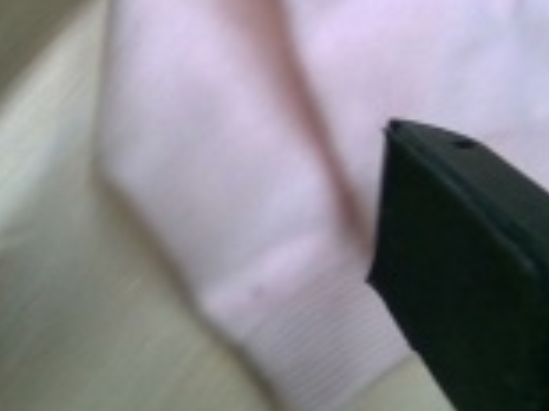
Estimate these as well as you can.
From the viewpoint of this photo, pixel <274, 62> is 6.1 inches away.
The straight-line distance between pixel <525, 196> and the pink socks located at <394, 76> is 3.2 inches.
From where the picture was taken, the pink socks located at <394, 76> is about 6.4 inches away.
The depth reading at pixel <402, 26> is 6.6 inches.
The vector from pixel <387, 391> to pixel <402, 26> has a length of 2.9 inches.
